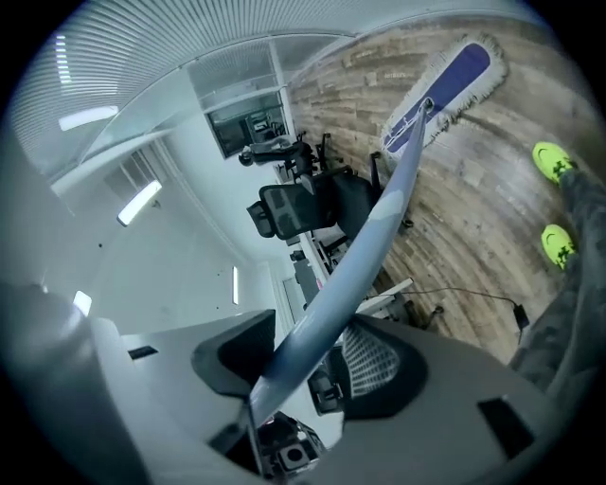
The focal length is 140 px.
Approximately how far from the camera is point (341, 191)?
978mm

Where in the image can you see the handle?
[356, 255]

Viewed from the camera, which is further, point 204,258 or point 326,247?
point 204,258

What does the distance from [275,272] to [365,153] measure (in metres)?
4.95

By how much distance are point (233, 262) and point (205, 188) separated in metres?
2.70

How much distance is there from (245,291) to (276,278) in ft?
4.05

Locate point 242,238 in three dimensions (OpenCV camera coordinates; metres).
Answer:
(-2.185, -0.220, 4.662)

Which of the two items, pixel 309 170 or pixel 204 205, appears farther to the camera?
pixel 204 205

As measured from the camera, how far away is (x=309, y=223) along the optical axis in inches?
50.74

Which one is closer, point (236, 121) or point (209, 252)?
point (236, 121)

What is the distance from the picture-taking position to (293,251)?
5.82m

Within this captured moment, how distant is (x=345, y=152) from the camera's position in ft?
4.97

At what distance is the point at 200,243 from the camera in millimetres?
3480

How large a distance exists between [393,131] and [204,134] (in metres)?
3.68

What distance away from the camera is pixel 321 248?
1.24 meters

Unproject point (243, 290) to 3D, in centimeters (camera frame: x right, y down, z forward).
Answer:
(-219.3, 159.9, 464.2)

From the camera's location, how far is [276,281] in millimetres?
5073

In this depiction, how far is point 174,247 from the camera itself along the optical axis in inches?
101.57
